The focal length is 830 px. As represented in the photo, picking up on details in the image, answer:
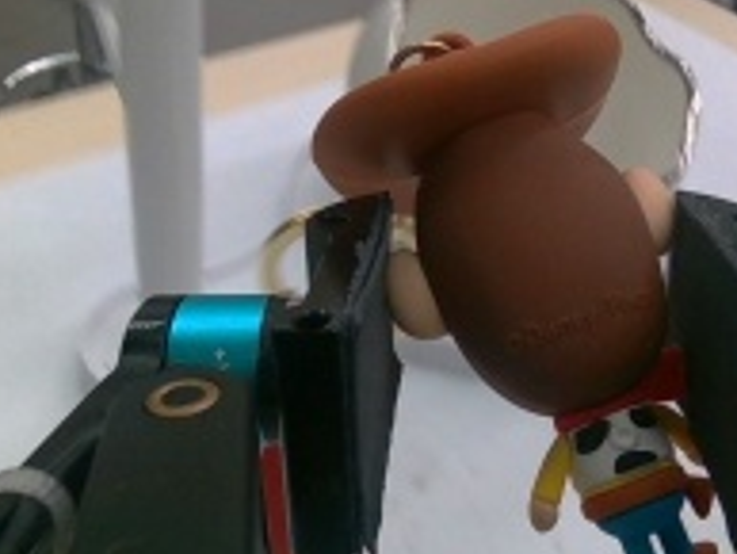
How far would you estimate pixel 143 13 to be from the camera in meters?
0.200

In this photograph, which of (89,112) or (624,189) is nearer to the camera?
(624,189)

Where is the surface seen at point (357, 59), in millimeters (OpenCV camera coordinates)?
(-3, -80, 304)

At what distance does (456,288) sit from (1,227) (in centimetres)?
28.1

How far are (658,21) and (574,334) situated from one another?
0.561m

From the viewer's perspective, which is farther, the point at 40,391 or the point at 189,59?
the point at 40,391

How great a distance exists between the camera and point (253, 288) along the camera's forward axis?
307 millimetres

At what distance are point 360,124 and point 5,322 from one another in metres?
0.228

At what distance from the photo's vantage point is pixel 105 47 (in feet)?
4.083

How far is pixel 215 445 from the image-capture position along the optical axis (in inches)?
2.70

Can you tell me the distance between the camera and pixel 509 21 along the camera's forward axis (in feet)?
1.124

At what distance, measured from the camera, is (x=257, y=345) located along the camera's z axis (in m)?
0.088

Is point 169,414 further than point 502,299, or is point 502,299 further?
point 502,299

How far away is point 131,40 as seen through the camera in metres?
0.206

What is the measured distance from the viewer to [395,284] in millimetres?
105

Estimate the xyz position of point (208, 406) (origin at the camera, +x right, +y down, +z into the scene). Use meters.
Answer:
(-0.014, 0.011, 0.074)

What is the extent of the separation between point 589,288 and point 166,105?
154mm

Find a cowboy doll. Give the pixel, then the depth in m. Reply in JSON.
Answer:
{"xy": [547, 273], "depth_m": 0.095}
